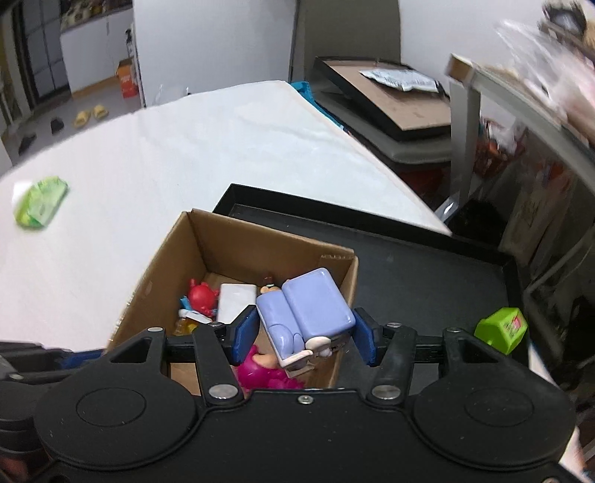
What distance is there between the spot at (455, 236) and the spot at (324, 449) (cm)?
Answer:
34.2 cm
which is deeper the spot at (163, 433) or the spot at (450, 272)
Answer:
the spot at (450, 272)
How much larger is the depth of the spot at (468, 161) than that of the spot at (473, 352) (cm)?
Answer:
40.2 cm
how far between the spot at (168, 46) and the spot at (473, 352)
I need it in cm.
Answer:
162.1 cm
